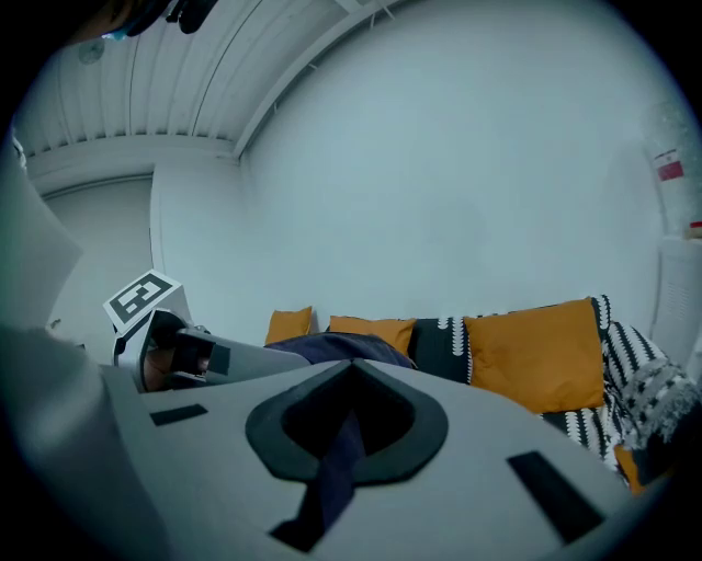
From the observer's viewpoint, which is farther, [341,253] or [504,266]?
[341,253]

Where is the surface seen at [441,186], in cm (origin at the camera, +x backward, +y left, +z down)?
(-63.9, -39.9, -41.2)

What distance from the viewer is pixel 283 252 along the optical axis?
1.41m

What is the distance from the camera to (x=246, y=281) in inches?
62.34

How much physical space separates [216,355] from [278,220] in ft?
5.01

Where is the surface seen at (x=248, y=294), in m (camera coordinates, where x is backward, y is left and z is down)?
(-1.581, 1.100, 0.170)

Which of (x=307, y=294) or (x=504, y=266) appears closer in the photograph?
(x=504, y=266)

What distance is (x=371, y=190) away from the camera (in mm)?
839

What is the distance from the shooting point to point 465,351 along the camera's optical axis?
61.8cm

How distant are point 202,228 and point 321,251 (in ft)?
4.37

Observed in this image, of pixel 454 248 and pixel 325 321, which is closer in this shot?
pixel 454 248

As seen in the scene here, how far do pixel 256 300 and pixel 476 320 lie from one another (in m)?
1.87

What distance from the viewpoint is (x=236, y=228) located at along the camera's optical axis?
1.56 meters

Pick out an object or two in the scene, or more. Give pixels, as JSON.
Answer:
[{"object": "dark blue strap", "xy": [335, 472]}]

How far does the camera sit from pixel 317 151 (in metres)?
0.99

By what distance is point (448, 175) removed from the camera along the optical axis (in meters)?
0.61

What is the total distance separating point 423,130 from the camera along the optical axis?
23.88 inches

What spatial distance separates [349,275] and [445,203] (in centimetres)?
66.4
